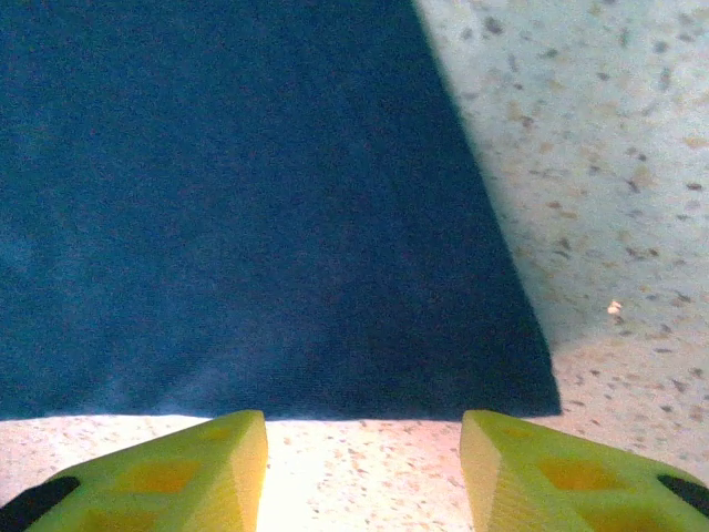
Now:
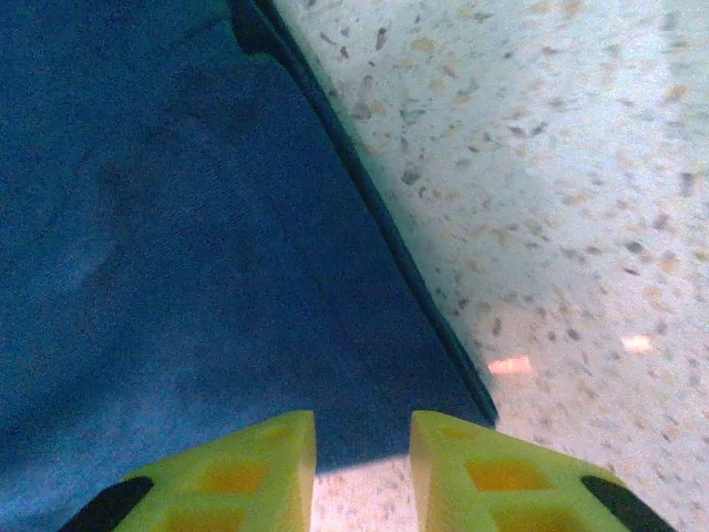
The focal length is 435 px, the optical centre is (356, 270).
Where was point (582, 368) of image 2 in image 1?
[510, 81]
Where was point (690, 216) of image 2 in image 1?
out of view
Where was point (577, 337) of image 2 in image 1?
[499, 30]
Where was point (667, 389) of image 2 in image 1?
[628, 102]
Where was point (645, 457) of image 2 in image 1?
[607, 221]
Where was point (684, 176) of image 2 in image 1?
out of view
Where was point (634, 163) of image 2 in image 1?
out of view
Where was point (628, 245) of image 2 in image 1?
out of view
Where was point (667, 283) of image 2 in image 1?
out of view
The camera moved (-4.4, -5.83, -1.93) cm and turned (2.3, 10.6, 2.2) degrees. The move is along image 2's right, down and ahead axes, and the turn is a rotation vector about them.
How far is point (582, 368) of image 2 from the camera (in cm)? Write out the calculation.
In image 1: (510, 81)
Lens distortion: small
Without the rotation = (510, 81) rotated by (-2.3, -10.6, -2.2) degrees = (416, 105)
Shift in y = 105 - 368 = -263 px
Pixels from centre = 105 - 270 = -165 px
Depth = (focal length × move down - pixels from centre × move ahead) / shift = (435 × (-5.83) - (-165) × (-1.93)) / (-263) = (-2536.05 - 318.45) / (-263) = -2854.5 / (-263) = 10.9 cm
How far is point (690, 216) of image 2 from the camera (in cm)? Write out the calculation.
In image 1: out of view, so can't triangulate
Estimated depth ≈ 8.9 cm
